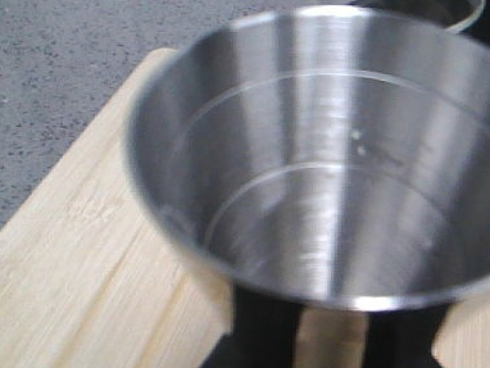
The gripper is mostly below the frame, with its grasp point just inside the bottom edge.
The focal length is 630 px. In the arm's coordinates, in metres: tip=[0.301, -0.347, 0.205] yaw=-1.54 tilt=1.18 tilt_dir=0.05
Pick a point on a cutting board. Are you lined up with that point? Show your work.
Cutting board: pixel (77, 326)
Where the gripper would land if lowered straight down: (319, 355)
Gap right in the picture: about -0.076 m
Gap up in the picture: about 0.051 m
Picture right, in the arm's axes = (cos(yaw), sin(yaw)) = (cos(-1.54), sin(-1.54)) = (0.031, -1.000)
Picture up, in the arm's axes = (-sin(yaw), cos(yaw)) = (1.000, 0.031)
Move = gap right * picture right + gap up * picture up = -0.076 * (0.031, -1.000) + 0.051 * (1.000, 0.031) = (0.049, 0.078) m
New position = tip + move = (0.301, -0.347) + (0.049, 0.078) = (0.350, -0.269) m
Distance to move = sqrt(0.049^2 + 0.078^2) = 0.092 m
Lined up (within 0.02 m)? 0.092 >= 0.02, so no
